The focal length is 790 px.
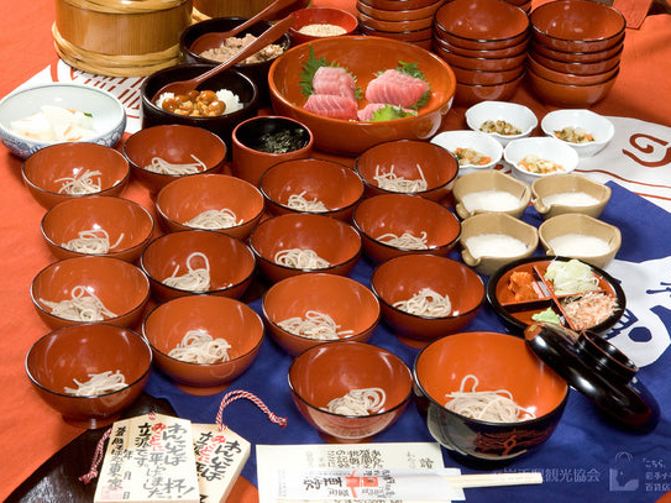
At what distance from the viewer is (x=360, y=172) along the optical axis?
2209mm

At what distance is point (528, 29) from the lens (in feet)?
8.49

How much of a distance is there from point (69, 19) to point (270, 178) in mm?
965

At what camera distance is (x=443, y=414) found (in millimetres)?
1422

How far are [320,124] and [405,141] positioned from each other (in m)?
0.25

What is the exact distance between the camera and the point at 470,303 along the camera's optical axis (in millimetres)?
1822

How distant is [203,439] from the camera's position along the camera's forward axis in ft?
4.84

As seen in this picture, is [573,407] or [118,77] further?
[118,77]

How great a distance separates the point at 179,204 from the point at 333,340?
69 cm

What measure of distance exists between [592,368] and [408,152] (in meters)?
0.97

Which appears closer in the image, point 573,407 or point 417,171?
point 573,407

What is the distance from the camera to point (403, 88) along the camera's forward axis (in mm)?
2432

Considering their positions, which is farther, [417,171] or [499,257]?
[417,171]

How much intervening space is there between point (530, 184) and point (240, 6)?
1315 millimetres

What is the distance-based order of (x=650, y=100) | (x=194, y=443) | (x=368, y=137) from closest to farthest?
(x=194, y=443), (x=368, y=137), (x=650, y=100)

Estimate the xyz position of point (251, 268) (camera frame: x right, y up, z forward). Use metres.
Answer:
(-0.20, -0.04, 1.84)

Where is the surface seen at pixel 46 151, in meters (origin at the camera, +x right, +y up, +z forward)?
(-0.77, 0.27, 2.11)

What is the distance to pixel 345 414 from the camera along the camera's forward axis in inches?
58.2

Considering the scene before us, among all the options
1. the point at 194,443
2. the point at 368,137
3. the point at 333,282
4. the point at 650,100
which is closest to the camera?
the point at 194,443

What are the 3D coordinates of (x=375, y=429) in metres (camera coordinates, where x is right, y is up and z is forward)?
(0.07, -0.33, 1.46)

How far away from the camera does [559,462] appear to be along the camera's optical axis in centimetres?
152

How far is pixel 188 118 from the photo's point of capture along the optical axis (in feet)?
7.25

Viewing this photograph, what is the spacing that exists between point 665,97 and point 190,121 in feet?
5.34
